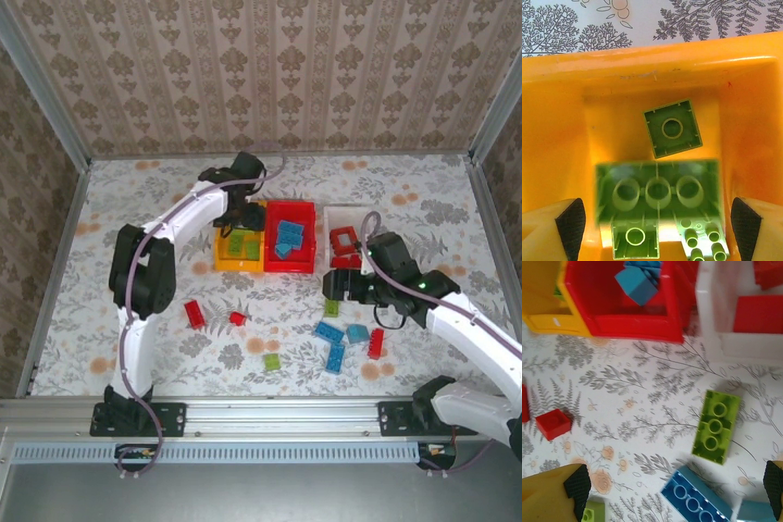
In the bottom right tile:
### Please compare the white bin at [759, 348] and the long blue brick at [689, 497] and say which is nearer to the camera.
A. the white bin B. the long blue brick
A.

### Do you know how wide the long lime brick at [716, 425] is?
A. 1.3 inches B. 0.7 inches C. 2.2 inches D. 0.4 inches
A.

### How long is the long lime brick at [716, 425] from one end to the other?
A. 2.5 inches B. 0.7 inches C. 4.6 inches D. 1.3 inches
A.

### How far would I have to move to get from the long lime brick at [716, 425] to the long blue brick at [689, 497] in a straight line?
A. 2.9 inches B. 11.3 inches C. 5.7 inches
A.

### Between the red bin at [629, 326] and the white bin at [759, 348], what's the distance?
A. 5.2 inches B. 2.9 inches
A.

